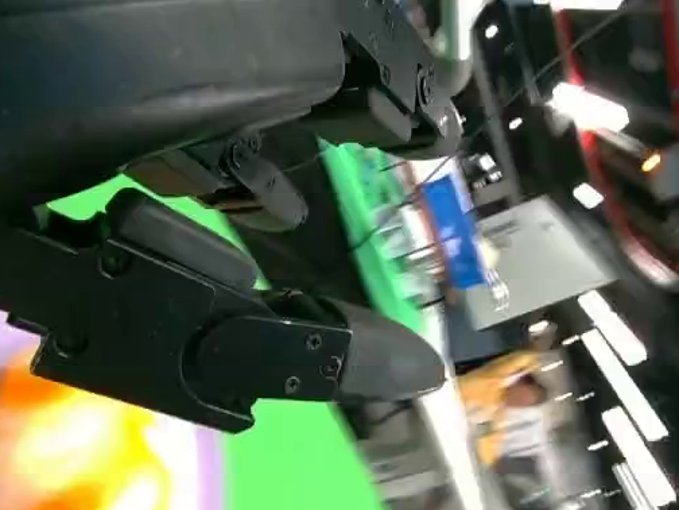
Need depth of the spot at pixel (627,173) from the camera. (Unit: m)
5.31
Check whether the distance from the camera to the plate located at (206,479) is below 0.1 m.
nope
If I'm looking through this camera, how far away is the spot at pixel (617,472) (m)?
5.27
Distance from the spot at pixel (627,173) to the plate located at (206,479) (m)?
5.92
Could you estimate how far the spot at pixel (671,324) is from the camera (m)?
5.15
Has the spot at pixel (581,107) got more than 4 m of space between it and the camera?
yep
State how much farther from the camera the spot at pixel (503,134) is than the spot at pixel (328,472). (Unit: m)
5.31
